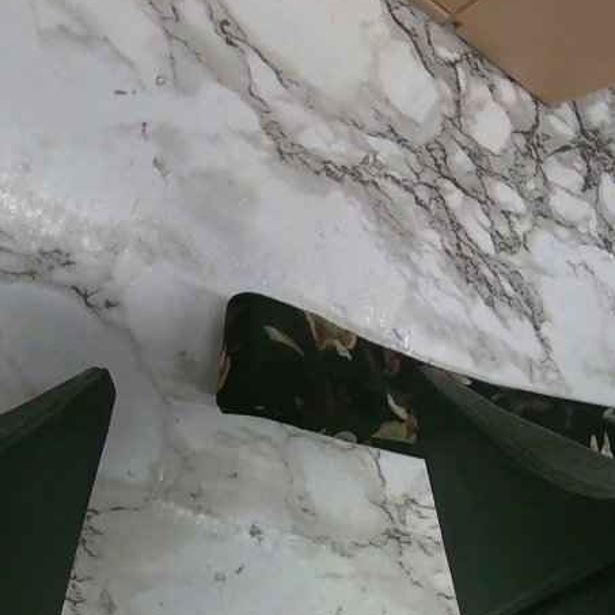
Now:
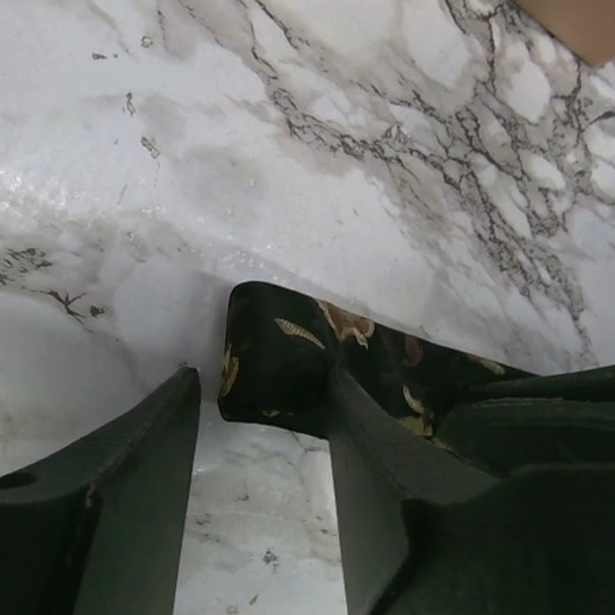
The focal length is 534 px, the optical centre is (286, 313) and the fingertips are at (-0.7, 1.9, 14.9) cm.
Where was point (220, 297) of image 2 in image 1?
[217, 299]
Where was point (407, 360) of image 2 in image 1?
[388, 370]
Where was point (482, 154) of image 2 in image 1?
[450, 180]
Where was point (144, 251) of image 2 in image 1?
[152, 255]
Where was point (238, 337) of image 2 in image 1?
[231, 339]
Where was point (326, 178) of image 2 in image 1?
[310, 197]
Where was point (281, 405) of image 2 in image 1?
[268, 402]
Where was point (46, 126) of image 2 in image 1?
[75, 148]
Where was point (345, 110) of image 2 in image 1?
[328, 140]
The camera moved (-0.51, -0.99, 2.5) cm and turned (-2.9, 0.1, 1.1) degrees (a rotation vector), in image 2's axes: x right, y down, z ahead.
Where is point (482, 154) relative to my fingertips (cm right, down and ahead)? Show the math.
In image 1: (450, 180)
Lens distortion: small
Without the rotation = (450, 180) rotated by (2.9, -0.1, -1.1) degrees = (448, 148)
Shift in x = 448 - 482 = -34 px
Pixels from centre = 448 - 286 = 162 px
Depth = (focal length * move right - pixels from centre * move ahead) / shift = (534 * (-0.51) - 162 * 2.5) / (-34) = (-272.34 - 405) / (-34) = -677.34 / (-34) = 19.9 cm
Right of the camera = (x - centre x) * depth / focal length = (482 - 286) * 19.9 / 534 = 7.3 cm
Down from the camera = (y - centre y) * depth / focal length = (154 - 313) * 19.9 / 534 = -5.9 cm
Offset = (right, down, depth) - fingertips = (7.3, -5.9, 19.9) - (-0.7, 1.9, 14.9) = (8.0, -7.8, 5.0) cm
Between the fingers? no
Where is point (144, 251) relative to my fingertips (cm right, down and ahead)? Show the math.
In image 1: (152, 255)
Lens distortion: small
Without the rotation = (152, 255) rotated by (2.9, -0.1, -1.1) degrees = (149, 230)
Shift in y = 230 - 251 = -21 px
Pixels from centre = 230 - 313 = -83 px
Depth = (focal length * move down - pixels from centre * move ahead) / shift = (534 * (-0.99) - (-83) * 2.5) / (-21) = (-528.66 - (-207.5)) / (-21) = -321.16 / (-21) = 15.3 cm
Right of the camera = (x - centre x) * depth / focal length = (144 - 286) * 15.3 / 534 = -4.1 cm
Down from the camera = (y - centre y) * depth / focal length = (251 - 313) * 15.3 / 534 = -1.8 cm
Offset = (right, down, depth) - fingertips = (-4.1, -1.8, 15.3) - (-0.7, 1.9, 14.9) = (-3.4, -3.7, 0.4) cm
Between the fingers? no
